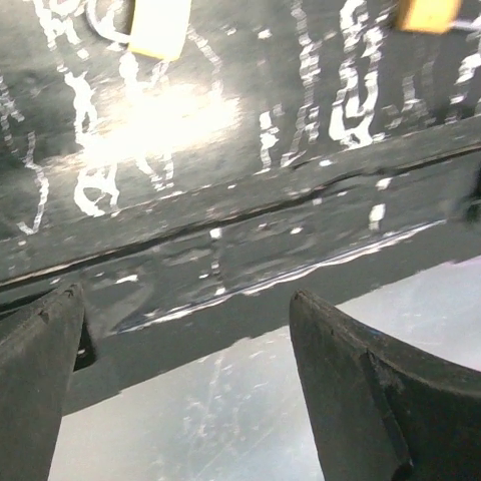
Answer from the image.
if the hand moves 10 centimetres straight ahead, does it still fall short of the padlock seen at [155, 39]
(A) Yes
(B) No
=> A
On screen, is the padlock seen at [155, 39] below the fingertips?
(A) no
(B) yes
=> A
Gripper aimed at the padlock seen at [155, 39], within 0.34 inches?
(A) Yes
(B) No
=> B
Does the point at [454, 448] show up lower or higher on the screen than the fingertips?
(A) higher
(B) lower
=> B
